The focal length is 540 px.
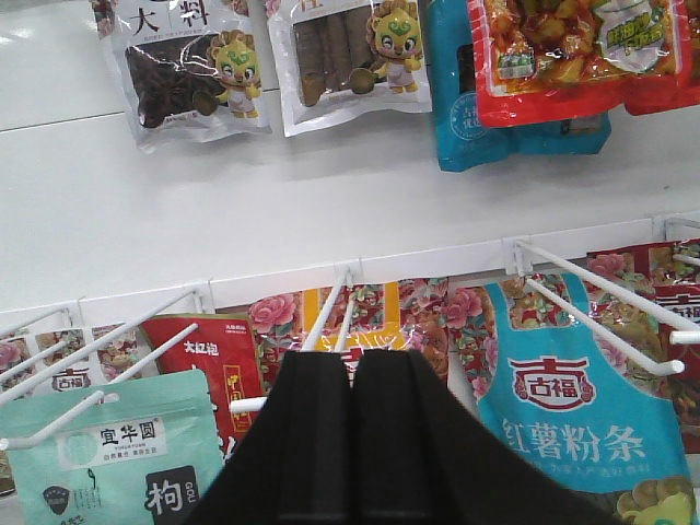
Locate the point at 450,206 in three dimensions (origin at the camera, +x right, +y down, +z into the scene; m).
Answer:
(0.101, -0.040, 0.544)

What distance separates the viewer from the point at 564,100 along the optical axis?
349 mm

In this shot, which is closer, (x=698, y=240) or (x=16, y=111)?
(x=698, y=240)

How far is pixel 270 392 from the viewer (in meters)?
0.098

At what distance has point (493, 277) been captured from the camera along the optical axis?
0.534m

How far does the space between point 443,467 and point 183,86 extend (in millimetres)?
473

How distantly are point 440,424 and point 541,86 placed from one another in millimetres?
309

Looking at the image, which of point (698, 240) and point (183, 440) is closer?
point (183, 440)

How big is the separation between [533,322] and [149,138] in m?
0.390

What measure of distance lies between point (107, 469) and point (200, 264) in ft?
0.796

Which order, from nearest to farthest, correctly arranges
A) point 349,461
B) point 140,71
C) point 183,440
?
point 349,461, point 183,440, point 140,71

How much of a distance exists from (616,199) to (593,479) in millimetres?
262

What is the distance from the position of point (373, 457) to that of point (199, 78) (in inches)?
18.21

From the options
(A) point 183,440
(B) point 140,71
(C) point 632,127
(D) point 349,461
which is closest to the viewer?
(D) point 349,461

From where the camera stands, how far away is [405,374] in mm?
107

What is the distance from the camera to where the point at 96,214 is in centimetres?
56.3

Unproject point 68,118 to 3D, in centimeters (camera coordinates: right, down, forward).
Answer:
(-28.4, -12.9, 54.8)

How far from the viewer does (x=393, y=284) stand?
1.715 feet

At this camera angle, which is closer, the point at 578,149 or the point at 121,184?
the point at 578,149

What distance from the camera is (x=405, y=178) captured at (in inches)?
21.37

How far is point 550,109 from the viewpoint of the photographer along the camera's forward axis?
1.150ft

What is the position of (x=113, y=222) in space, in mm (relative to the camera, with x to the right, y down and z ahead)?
(-246, -24, 563)

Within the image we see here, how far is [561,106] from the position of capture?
1.149 feet
